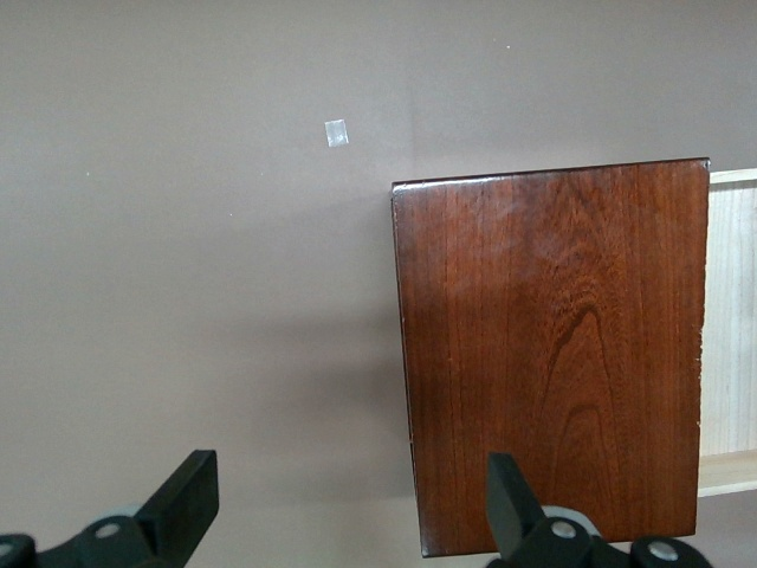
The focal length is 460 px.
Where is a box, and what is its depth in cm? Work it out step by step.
Location: (555, 356)
Edges: (405, 370), (701, 346)
Size in the image = √((701 - 405)² + (370 - 346)²) = 297 px
Real size ≈ 25.4 cm
Distance from the camera = focal length × real size / size in the image = 460 × 25.4 / 297 = 39.3 cm
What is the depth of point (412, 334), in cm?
38.4
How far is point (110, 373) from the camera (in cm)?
60.3
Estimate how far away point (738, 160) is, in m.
0.566
